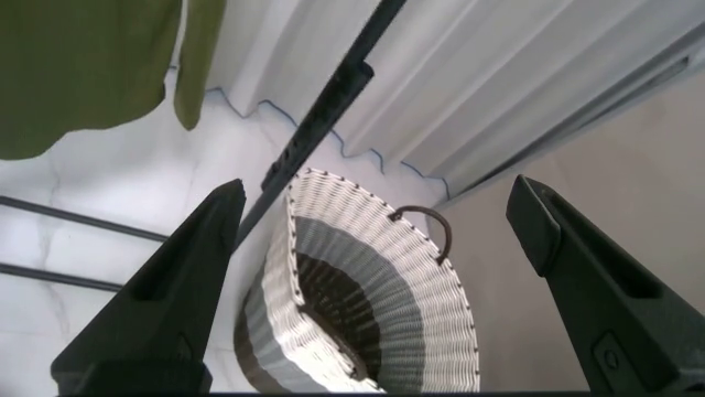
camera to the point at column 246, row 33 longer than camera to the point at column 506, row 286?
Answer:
nope
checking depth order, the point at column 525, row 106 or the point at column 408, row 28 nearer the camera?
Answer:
point at column 408, row 28
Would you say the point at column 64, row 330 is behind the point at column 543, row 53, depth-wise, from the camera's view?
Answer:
nope
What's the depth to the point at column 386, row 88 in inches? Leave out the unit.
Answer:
48.2
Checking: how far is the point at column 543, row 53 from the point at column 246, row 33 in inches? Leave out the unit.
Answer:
36.5
